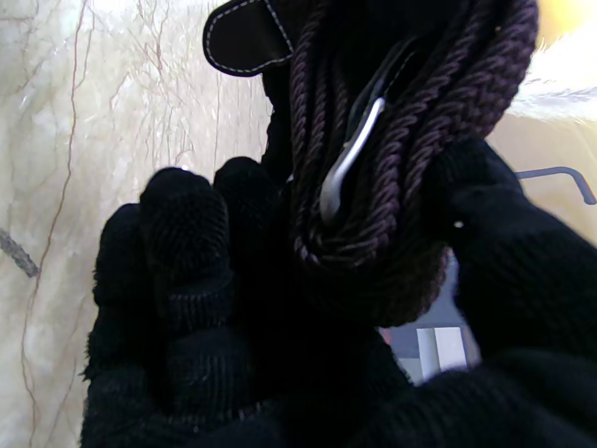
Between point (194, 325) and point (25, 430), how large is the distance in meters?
0.20

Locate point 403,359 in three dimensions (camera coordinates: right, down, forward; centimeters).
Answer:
(11.5, 15.0, 38.0)

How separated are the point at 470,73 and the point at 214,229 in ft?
0.24

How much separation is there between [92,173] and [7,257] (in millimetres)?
86

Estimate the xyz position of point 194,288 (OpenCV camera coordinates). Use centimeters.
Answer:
(-2.3, 1.4, 7.3)

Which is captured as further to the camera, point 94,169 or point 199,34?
point 199,34

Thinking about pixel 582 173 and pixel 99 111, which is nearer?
pixel 99 111

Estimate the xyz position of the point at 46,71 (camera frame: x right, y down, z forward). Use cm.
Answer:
(-16.4, -9.9, 21.3)

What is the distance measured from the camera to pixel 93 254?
0.24 metres

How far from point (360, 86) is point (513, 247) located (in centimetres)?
6.1

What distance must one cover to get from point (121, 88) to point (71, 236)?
138 millimetres

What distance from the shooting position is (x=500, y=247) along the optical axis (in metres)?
0.06

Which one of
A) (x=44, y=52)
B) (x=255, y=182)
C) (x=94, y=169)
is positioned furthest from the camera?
(x=94, y=169)

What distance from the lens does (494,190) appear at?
7.6 centimetres

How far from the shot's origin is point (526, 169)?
0.47 m

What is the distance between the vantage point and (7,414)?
175 mm

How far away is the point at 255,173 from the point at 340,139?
27 mm

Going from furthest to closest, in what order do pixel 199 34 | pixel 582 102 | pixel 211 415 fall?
pixel 582 102 → pixel 199 34 → pixel 211 415

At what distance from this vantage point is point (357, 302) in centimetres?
8.9

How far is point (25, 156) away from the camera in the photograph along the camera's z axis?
195mm

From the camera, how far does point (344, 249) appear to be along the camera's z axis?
0.08 m

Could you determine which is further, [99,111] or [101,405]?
[99,111]

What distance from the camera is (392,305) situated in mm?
88
